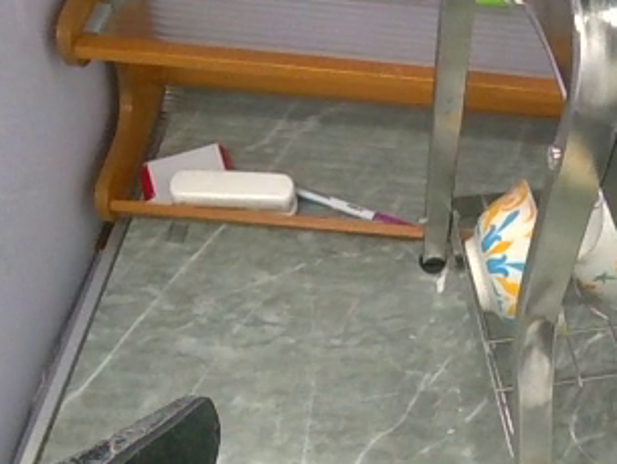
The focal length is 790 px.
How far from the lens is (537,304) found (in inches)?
13.98

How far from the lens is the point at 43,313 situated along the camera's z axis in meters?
0.670

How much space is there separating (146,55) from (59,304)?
0.716 ft

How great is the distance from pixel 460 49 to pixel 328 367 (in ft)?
0.897

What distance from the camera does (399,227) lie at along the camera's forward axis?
2.292 ft

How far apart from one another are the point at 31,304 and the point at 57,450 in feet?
0.380

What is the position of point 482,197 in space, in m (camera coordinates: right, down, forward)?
(0.145, -0.029, 0.652)

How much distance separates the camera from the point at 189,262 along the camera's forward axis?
0.709 meters

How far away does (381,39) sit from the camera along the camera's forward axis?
73.0 centimetres

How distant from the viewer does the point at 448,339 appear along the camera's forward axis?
2.117 feet

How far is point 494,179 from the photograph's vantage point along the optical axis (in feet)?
2.448

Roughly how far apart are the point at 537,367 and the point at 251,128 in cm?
48.2

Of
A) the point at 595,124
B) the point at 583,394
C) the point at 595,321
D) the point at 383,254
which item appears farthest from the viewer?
the point at 383,254

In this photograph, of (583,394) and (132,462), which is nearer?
(132,462)

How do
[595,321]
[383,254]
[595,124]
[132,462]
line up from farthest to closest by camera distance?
[383,254], [595,321], [595,124], [132,462]

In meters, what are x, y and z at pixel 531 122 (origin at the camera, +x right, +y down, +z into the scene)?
(0.224, -0.110, 0.787)

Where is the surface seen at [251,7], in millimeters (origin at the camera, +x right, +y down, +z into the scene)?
(-46, -196, 740)

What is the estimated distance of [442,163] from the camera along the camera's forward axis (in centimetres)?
58.3

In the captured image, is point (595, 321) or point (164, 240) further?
point (164, 240)

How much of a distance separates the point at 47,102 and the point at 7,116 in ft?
0.180

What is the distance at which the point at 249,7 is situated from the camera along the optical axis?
74.0 cm

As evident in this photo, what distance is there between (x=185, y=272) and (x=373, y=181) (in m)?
0.191

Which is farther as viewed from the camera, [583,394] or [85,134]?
[85,134]
